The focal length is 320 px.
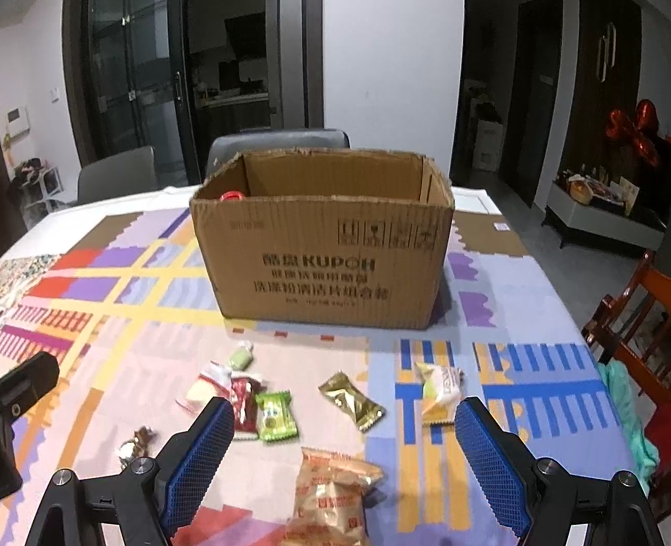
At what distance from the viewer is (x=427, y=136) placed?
1.326 metres

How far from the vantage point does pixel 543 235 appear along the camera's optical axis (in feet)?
6.768

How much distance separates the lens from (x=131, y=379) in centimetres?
27.9

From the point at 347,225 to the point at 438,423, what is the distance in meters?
0.186

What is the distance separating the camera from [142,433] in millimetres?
217

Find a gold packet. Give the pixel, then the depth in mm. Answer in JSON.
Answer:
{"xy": [353, 407], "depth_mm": 250}

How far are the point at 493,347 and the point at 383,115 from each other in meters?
1.261

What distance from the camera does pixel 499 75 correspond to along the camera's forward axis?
278.6 centimetres

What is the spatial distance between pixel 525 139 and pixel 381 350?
3187mm

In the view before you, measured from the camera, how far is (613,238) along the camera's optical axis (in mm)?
1834

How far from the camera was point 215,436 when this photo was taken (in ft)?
0.288

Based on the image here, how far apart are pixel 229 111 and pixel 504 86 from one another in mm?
3070

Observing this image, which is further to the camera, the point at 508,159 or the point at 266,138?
the point at 508,159

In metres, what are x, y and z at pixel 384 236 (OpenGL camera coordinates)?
(0.040, 0.031, -0.260)

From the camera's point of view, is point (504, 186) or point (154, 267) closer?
point (154, 267)

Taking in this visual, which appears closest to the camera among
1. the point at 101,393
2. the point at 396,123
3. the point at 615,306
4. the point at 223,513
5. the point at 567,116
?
the point at 223,513

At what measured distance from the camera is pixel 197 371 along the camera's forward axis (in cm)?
29.2

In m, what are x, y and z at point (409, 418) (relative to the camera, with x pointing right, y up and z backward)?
(0.064, -0.124, -0.248)

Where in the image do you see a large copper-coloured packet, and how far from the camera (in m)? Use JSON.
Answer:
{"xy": [330, 507], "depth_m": 0.160}

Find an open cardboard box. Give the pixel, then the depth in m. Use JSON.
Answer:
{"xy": [325, 260], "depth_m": 0.283}
